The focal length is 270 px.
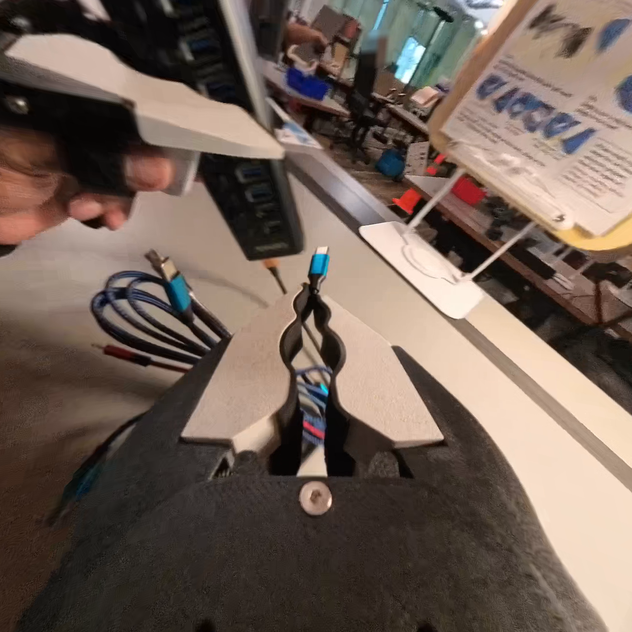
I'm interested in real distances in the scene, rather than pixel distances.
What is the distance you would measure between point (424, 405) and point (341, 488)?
35mm

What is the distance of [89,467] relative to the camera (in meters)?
0.15

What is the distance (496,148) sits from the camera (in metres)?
0.40

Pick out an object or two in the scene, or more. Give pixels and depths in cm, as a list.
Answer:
- instruction sheet (554, 112): 35.2 cm
- blue-sleeved USB plug (319, 263): 14.2 cm

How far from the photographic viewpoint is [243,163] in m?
0.15

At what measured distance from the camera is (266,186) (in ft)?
0.51

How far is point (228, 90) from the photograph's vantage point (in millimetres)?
121

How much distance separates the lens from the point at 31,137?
0.11 meters

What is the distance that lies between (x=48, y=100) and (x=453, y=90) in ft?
1.75

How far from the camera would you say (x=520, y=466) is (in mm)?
269

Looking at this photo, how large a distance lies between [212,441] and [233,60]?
14.8cm

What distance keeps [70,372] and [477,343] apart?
0.45 metres

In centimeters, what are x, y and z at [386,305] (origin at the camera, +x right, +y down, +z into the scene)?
(9.5, -1.4, 35.7)

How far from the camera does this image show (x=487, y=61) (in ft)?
1.28

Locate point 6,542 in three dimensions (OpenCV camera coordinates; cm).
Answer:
(-14.1, 10.3, 12.0)

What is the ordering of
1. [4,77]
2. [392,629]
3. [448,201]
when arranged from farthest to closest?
1. [448,201]
2. [4,77]
3. [392,629]

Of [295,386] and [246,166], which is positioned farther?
[246,166]

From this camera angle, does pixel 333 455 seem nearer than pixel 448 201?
Yes
